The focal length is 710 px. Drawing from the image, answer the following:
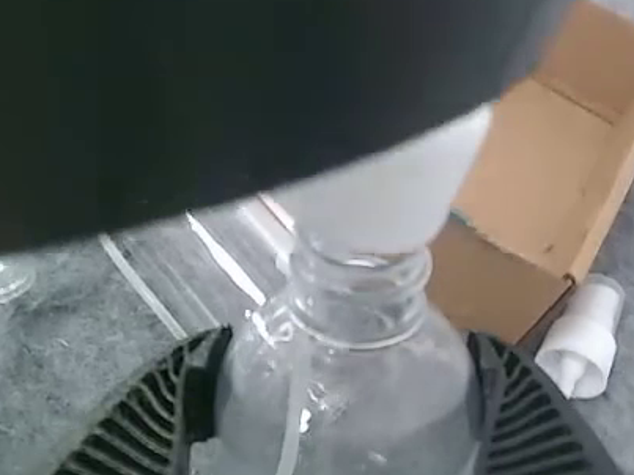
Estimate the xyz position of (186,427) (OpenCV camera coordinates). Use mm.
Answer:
(-19, 28, 106)

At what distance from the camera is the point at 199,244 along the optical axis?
0.832ft

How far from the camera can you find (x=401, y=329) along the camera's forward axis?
0.107 metres

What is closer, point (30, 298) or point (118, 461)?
point (118, 461)

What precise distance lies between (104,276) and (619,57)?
0.238 metres

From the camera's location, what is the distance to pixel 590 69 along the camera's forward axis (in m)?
0.325

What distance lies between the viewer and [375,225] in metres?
0.091

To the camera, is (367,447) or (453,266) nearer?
(367,447)

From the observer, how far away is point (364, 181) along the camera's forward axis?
0.279 feet

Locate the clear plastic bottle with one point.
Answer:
(350, 456)

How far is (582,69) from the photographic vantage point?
1.074ft

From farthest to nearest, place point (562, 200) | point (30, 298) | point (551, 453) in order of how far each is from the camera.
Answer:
point (562, 200)
point (30, 298)
point (551, 453)

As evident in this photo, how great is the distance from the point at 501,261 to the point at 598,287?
0.178ft

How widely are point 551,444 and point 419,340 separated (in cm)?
2.5

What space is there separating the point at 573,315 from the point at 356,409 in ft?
0.541

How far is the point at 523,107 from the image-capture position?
33.3 cm

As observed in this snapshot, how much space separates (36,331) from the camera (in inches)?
8.77

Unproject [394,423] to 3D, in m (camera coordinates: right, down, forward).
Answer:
(0.012, 0.028, 0.109)
